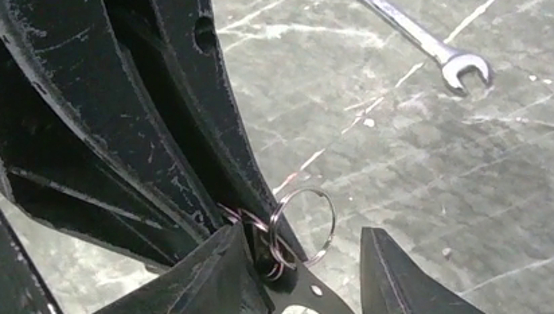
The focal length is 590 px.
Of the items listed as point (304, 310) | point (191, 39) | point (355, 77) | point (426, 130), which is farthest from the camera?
point (355, 77)

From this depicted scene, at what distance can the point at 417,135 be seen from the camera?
414mm

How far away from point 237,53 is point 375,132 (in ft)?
0.464

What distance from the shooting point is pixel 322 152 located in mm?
428

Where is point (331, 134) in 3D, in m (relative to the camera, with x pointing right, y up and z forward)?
(0.041, 0.017, 0.433)

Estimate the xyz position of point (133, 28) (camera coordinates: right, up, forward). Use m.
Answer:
(-0.032, 0.029, 0.134)

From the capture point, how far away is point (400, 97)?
43.1 cm

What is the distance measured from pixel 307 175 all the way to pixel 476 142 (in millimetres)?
122

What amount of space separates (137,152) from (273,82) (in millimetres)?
338

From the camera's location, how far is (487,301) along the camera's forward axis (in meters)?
0.352

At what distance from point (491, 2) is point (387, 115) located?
0.127 meters

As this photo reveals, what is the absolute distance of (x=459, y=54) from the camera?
0.433 m

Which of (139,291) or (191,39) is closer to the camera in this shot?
(139,291)

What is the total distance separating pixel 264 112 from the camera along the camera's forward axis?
0.457 metres

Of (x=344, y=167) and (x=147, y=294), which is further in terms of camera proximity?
(x=344, y=167)

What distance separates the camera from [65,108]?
12.1 cm

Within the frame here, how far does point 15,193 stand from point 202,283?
0.277ft

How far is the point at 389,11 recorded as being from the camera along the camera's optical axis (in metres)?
0.466

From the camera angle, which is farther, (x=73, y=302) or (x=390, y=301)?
(x=73, y=302)

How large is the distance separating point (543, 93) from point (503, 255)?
0.124m

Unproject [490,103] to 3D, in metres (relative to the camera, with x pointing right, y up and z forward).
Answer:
(0.154, 0.039, 0.409)

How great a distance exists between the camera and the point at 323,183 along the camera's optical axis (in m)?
0.417

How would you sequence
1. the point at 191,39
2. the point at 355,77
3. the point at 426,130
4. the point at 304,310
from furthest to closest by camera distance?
the point at 355,77
the point at 426,130
the point at 304,310
the point at 191,39
